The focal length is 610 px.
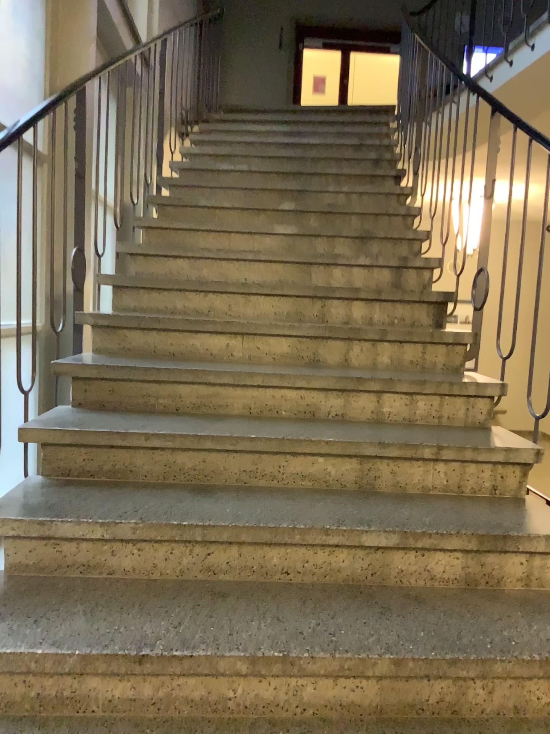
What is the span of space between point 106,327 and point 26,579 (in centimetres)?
120

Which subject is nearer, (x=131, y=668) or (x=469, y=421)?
(x=131, y=668)

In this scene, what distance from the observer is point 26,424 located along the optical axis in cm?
191

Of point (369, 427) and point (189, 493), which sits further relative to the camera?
point (369, 427)

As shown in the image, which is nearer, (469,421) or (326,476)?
(326,476)

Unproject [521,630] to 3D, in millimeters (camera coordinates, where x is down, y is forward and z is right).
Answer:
(635, 1422, 578)

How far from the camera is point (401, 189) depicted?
3961 mm

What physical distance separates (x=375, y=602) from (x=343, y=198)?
9.12 feet

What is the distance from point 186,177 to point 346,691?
3.41 m

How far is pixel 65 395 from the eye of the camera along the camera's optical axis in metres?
2.23

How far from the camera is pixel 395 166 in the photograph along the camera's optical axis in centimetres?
424

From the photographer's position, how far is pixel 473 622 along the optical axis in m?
1.45

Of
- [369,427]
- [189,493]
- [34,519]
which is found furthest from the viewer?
[369,427]

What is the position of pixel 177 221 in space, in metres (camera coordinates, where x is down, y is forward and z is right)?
(-0.77, 3.39, -0.54)

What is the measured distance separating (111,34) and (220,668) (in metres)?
3.13

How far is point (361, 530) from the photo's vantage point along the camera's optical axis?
5.28ft

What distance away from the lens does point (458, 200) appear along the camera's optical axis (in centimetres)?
284

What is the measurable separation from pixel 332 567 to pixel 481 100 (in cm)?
210

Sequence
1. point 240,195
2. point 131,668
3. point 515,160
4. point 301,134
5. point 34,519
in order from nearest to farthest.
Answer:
point 131,668
point 34,519
point 515,160
point 240,195
point 301,134

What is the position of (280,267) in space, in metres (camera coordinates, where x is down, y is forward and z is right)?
(-0.45, 2.95, 0.03)

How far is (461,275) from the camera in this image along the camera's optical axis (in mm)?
2684

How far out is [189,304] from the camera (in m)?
2.69

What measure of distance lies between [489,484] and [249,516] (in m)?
0.81
